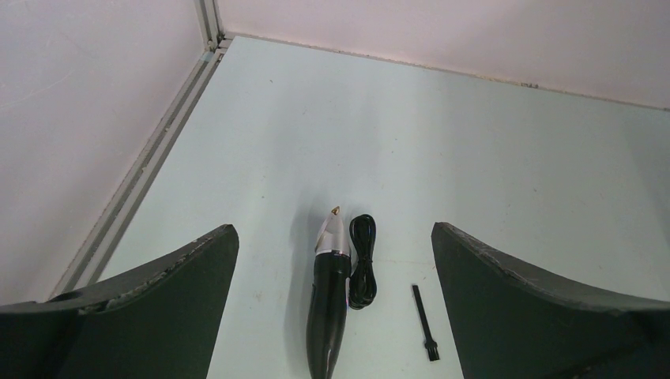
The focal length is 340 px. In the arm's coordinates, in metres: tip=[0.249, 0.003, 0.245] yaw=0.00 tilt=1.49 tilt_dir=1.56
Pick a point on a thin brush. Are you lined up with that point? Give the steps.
Thin brush: at (431, 345)
Spot straight below the gripper: (317, 337)
Error right in the picture: about 0.121 m
Error up in the picture: about 0.001 m
Picture right, in the arm's axes = (cos(yaw), sin(yaw)) = (cos(0.00), sin(0.00)) = (1.000, 0.000)
Picture up, in the arm's axes = (-sin(yaw), cos(yaw)) = (0.000, 1.000)
Move = error right * picture right + error up * picture up = 0.121 * (1.000, 0.000) + 0.001 * (0.000, 1.000) = (0.121, 0.001) m
Target = tip + move = (0.249, 0.003) + (0.121, 0.001) = (0.370, 0.004) m
Distance to move = sqrt(0.121^2 + 0.001^2) = 0.121 m
Lined up (within 0.02 m)? 0.121 >= 0.02, so no
